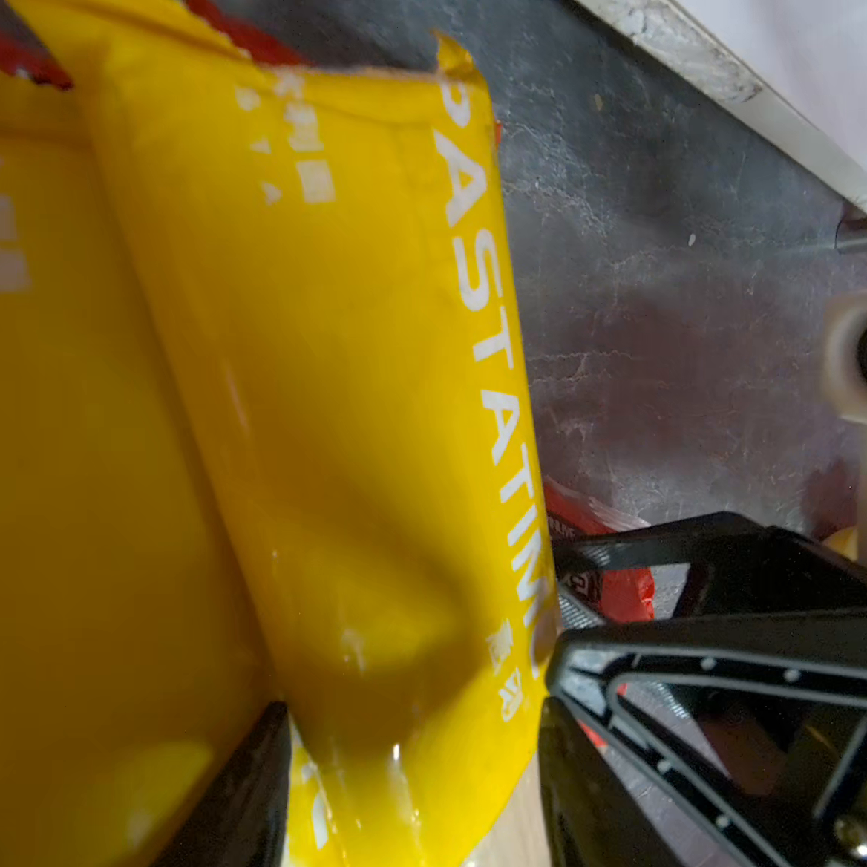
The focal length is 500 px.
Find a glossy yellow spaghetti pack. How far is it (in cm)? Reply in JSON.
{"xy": [324, 387], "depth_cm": 7.8}
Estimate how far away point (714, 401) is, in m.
0.31
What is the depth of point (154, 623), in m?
0.08
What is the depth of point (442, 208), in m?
0.09
